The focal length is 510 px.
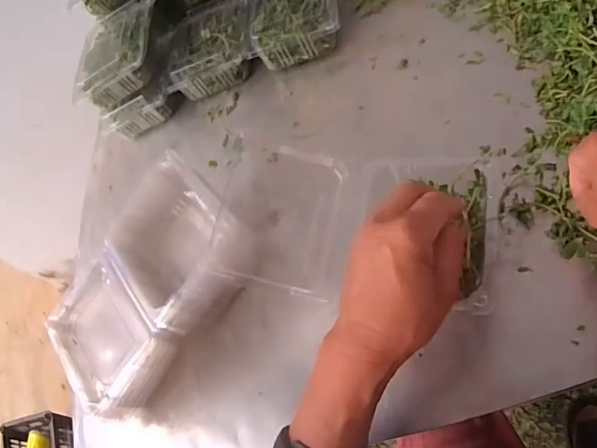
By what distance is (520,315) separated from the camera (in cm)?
36.8

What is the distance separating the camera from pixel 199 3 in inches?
26.04

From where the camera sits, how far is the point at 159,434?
46.0 centimetres

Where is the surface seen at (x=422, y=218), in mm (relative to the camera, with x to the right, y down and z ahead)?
(75, -3, 304)

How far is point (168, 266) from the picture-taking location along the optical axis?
1.612 feet

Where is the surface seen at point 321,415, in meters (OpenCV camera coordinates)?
(0.009, 0.117, 0.301)

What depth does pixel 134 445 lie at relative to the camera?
0.467 metres

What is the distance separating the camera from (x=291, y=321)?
45.8cm

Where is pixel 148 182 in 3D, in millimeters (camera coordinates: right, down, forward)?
(-153, -40, 498)

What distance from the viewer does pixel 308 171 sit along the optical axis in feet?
1.697

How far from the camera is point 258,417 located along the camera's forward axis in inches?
16.76

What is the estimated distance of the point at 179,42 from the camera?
2.099 feet
